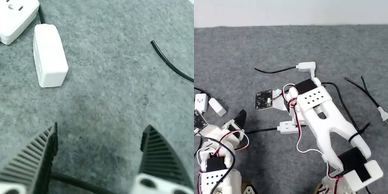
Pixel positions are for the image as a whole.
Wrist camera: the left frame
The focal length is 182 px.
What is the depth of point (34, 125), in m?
0.153
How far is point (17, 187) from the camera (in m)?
0.071
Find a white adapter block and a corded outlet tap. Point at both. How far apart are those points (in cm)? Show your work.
White adapter block: at (49, 56), depth: about 14.4 cm
Corded outlet tap: at (8, 16), depth: about 15.4 cm
Gap across the image: about 5.1 cm
Depth gap = 15.4 - 14.4 = 1.0 cm
Straight-line distance = sqrt(gap across the image^2 + depth gap^2) = sqrt(5.1^2 + 1.0^2) = 5.2 cm
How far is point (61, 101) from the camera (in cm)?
17.1
